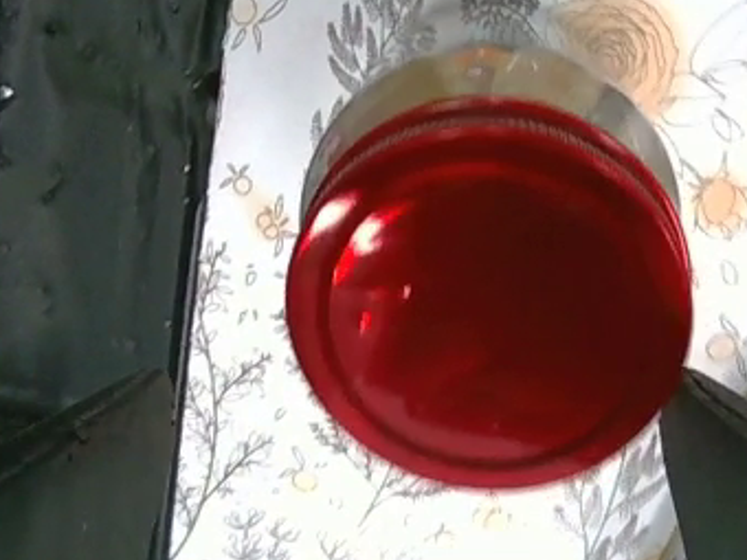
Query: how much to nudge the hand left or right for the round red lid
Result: 1.0 centimeters to the right.
